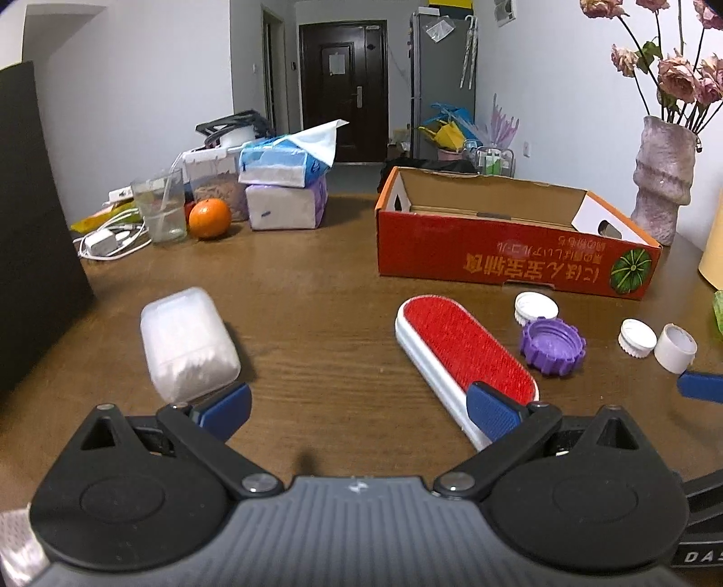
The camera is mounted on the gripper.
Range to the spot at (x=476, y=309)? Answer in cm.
29.4 cm.

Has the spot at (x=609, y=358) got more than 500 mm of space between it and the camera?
No.

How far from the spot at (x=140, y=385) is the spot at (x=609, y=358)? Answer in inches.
15.2 in.

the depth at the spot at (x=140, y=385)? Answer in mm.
219 mm.

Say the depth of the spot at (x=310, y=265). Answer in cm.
37.3 cm.

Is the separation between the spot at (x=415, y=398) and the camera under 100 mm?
No.

